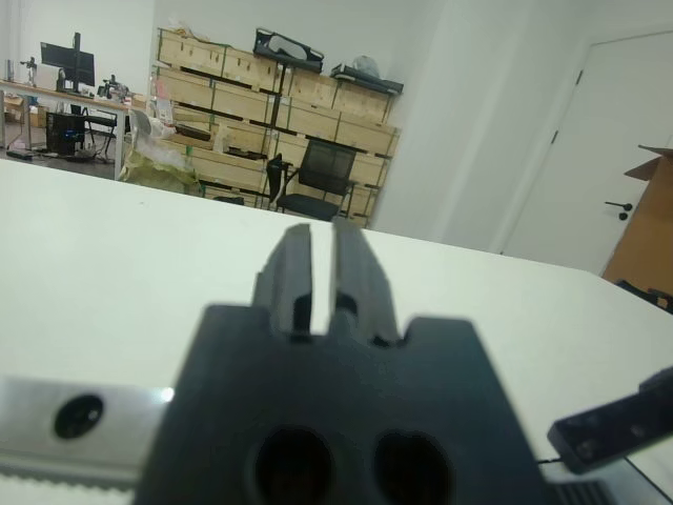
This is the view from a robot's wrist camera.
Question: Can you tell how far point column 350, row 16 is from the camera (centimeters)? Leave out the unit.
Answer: 266.0

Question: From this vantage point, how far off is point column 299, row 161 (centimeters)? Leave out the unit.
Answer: 250.0

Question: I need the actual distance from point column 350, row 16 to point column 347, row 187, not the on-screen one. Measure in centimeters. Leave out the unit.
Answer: 158.3

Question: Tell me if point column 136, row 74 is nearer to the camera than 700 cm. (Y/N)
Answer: Y

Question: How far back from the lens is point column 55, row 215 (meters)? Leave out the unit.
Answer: 0.364

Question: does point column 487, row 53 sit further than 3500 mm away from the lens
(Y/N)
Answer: N

